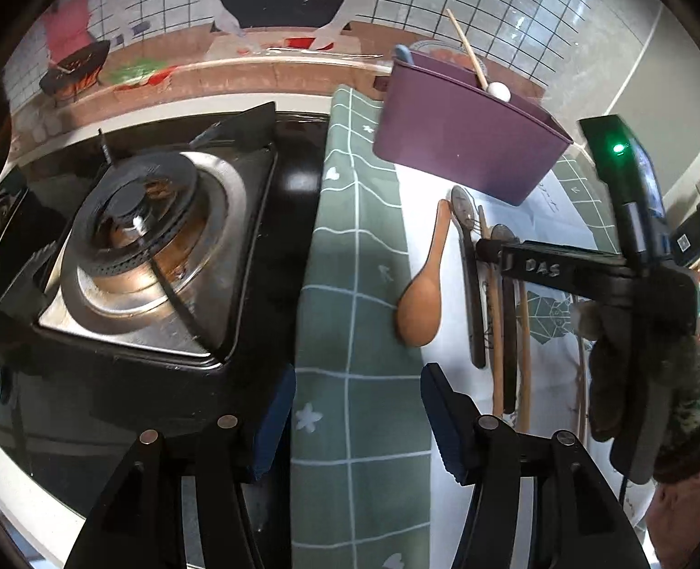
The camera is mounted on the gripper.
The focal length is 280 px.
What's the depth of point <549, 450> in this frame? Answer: 0.059 m from the camera.
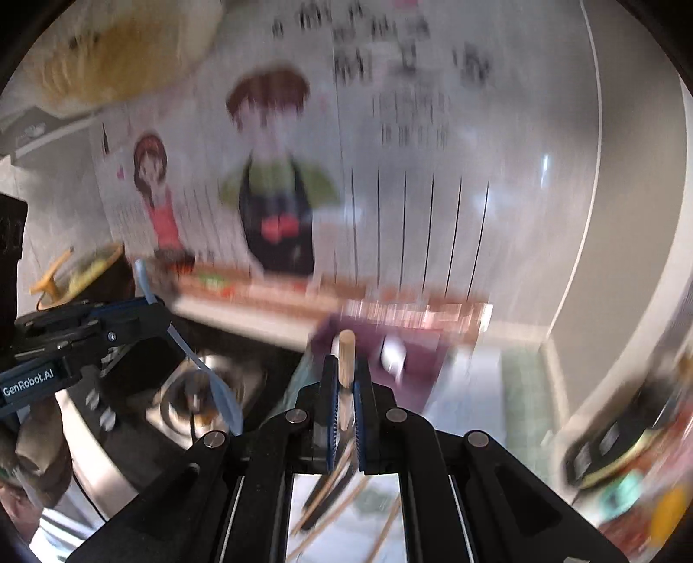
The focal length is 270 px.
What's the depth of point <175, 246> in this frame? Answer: 0.617 m from the camera.
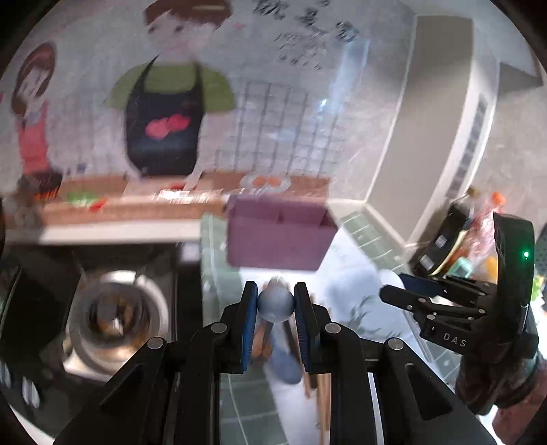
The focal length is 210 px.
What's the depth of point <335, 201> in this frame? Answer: 0.554 m from the camera.
